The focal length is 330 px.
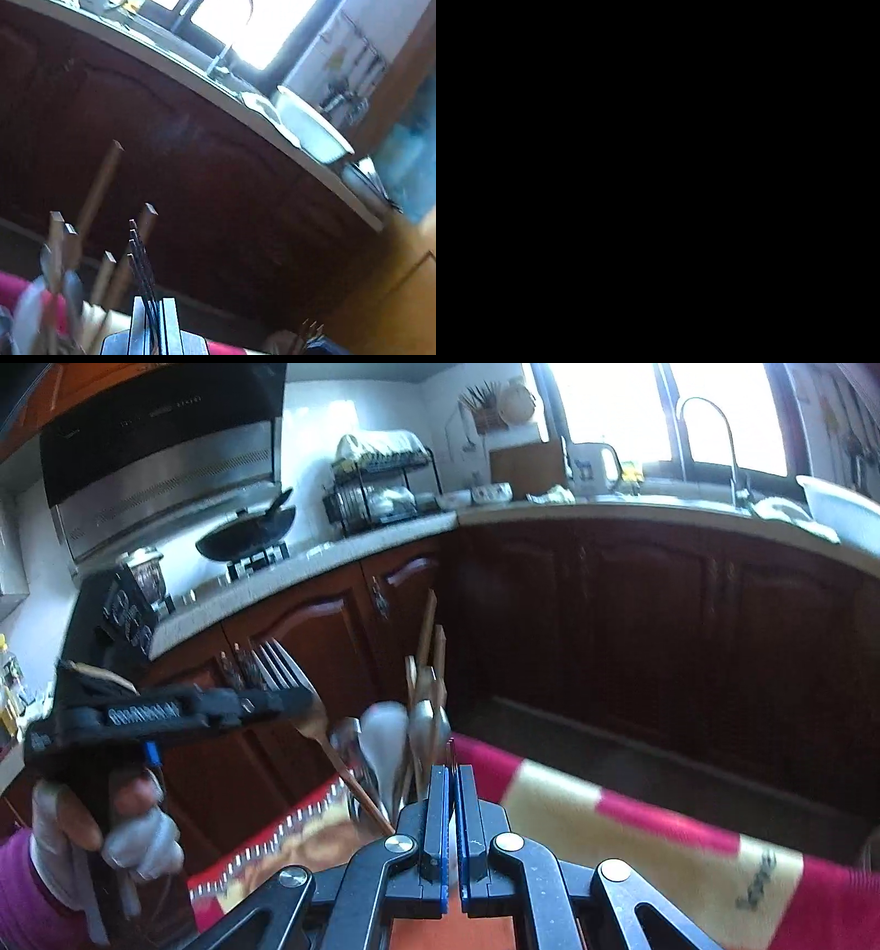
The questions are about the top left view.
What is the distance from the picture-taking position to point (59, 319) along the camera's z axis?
194 millimetres

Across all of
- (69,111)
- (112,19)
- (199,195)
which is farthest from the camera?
(112,19)

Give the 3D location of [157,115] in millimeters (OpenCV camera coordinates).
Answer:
(-165, -180, 905)

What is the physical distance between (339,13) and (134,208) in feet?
4.426

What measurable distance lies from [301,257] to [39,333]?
1.193 metres

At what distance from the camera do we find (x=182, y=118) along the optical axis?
3.033 ft

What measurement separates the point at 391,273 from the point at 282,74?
1.024 meters

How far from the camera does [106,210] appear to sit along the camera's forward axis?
3.312 ft

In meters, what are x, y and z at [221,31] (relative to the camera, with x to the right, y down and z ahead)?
(0.042, -0.682, 1.421)

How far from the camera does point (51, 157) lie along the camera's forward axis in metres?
0.890

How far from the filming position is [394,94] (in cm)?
156.1

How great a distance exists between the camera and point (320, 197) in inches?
44.76

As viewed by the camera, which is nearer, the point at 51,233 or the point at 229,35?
the point at 51,233

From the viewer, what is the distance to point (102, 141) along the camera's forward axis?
0.906m

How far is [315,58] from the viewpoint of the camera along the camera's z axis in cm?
149.3

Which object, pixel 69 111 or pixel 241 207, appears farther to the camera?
pixel 241 207

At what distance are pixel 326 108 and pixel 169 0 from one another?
0.859 meters

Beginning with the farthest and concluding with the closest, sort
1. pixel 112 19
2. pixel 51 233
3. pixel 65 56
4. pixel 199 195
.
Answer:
pixel 112 19, pixel 199 195, pixel 65 56, pixel 51 233

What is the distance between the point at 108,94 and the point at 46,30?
25.6cm

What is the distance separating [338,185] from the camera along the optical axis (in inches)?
44.30

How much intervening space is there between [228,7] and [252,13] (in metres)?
0.231

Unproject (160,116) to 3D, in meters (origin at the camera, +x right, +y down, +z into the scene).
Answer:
(-0.159, -0.174, 0.907)
